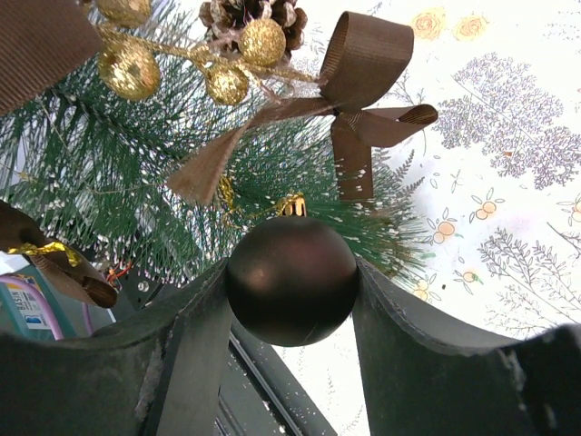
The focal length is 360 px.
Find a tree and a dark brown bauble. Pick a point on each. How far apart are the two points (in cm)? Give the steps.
Tree: pixel (89, 140), depth ≈ 13.6 cm
Dark brown bauble: pixel (291, 272), depth ≈ 11.7 cm
Difference across the image ≈ 9.2 cm
Depth difference = 13.6 - 11.7 = 1.9 cm
Straight-line distance = √(difference across the image² + depth difference²) = √(9.2² + 1.9²) = 9.4 cm
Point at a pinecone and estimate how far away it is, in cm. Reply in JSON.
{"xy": [221, 15], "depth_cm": 11.8}
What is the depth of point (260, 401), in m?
0.35
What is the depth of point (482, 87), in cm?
30.3
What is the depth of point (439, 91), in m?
0.32
